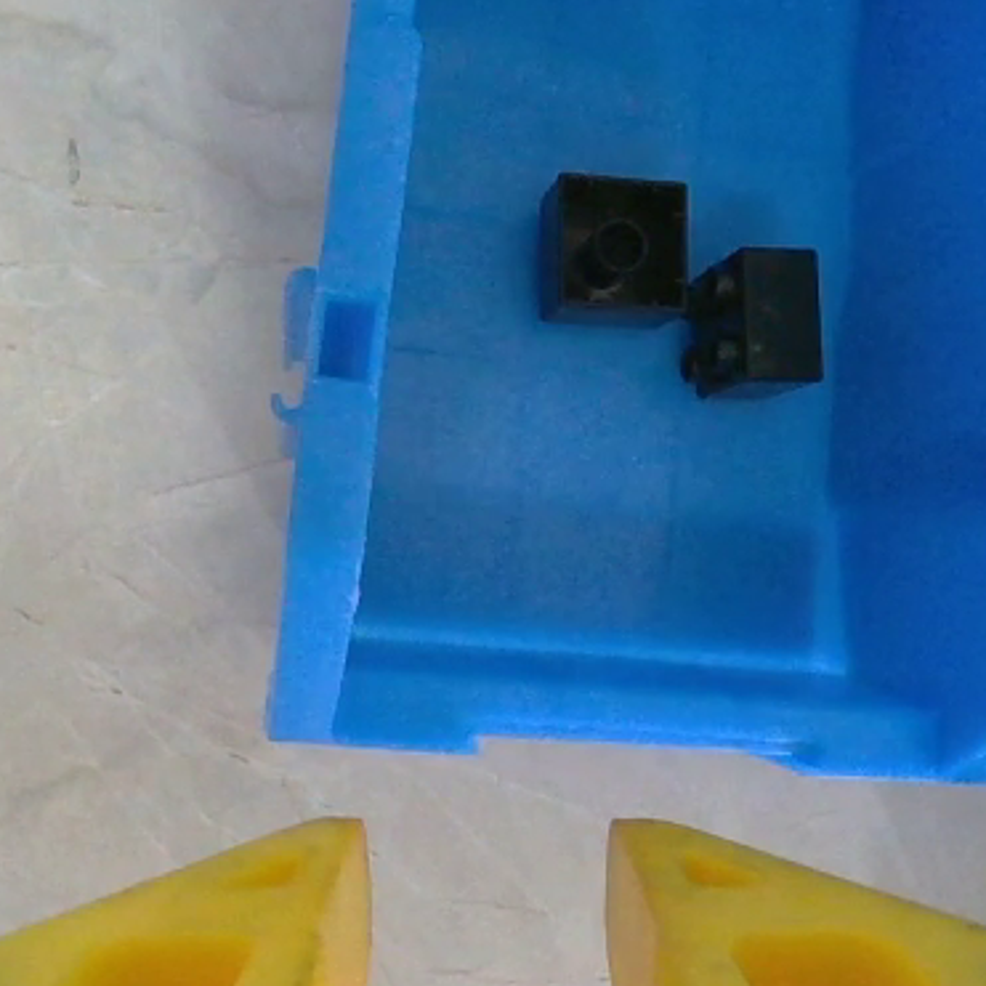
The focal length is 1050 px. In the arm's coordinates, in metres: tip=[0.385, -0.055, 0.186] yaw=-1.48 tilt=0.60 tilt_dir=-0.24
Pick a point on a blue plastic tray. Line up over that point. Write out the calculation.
Blue plastic tray: pixel (982, 73)
Going straight down, the gripper lands at: (364, 730)
Error right in the picture ≈ 0.137 m
Error up in the picture ≈ 0.140 m
Picture right, in the arm's axes = (cos(yaw), sin(yaw)) = (cos(-1.48), sin(-1.48)) = (0.091, -0.996)
Picture up, in the arm's axes = (-sin(yaw), cos(yaw)) = (0.996, 0.091)
Move = error right × picture right + error up × picture up = 0.137 × (0.091, -0.996) + 0.140 × (0.996, 0.091) = (0.152, -0.124) m
Goal = tip + move = (0.385, -0.055) + (0.152, -0.124) = (0.537, -0.179) m
Length of the move = √(0.152² + (-0.124)²) = 0.196 m
Already lined up (within 0.02 m)? 0.196 ≥ 0.02, so no
